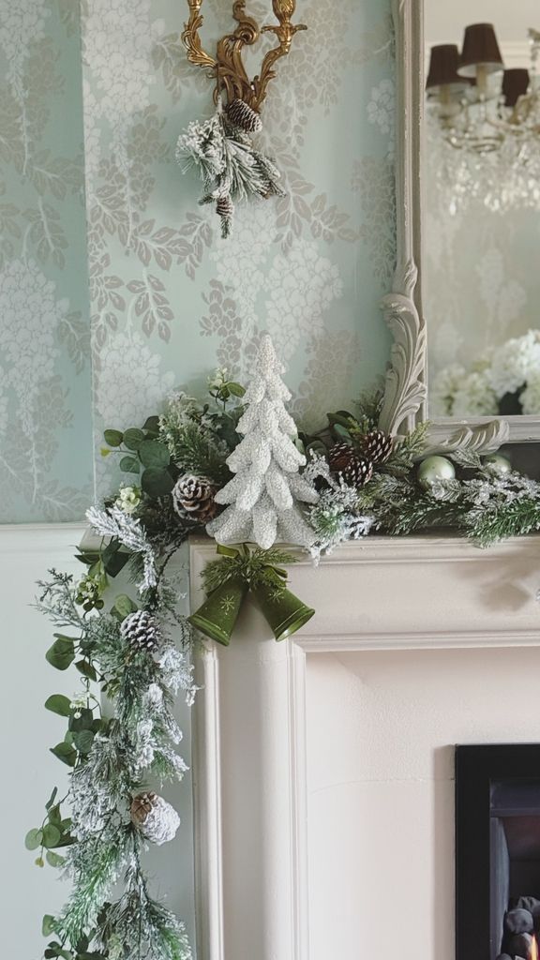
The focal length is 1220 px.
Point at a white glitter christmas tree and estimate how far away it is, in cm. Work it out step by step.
Location: (264, 468)
Edge pixels: (262, 548), (270, 338)
Size in the image = √((270 - 262)² + (548 - 338)²) = 210 px
Physical size ≈ 33.0 cm
Distance from the camera = focal length · physical size / size in the image = 1220 · 33.0 / 210 = 191.7 cm
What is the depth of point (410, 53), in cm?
201.8
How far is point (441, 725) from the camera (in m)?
2.181
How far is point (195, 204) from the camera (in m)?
2.061
